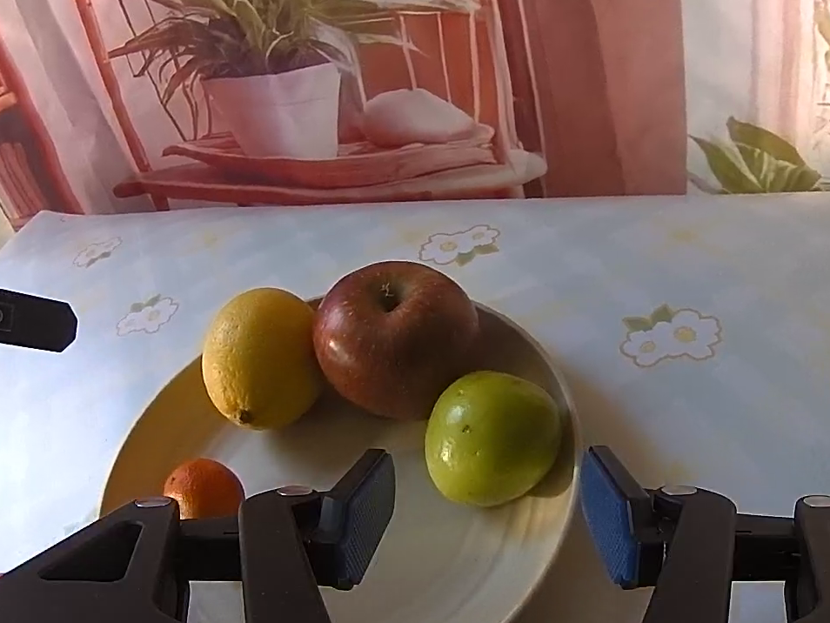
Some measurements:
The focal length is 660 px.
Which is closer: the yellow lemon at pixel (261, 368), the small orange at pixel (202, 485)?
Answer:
The small orange.
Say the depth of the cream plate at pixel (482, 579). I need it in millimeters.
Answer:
214 mm.
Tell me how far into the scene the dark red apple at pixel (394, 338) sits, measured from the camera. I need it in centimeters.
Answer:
24.4 cm.
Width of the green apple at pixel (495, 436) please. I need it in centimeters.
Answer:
4.8 cm.
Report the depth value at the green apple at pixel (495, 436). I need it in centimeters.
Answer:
21.7 cm.
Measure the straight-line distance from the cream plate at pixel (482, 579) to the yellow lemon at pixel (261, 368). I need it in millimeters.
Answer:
122 mm.
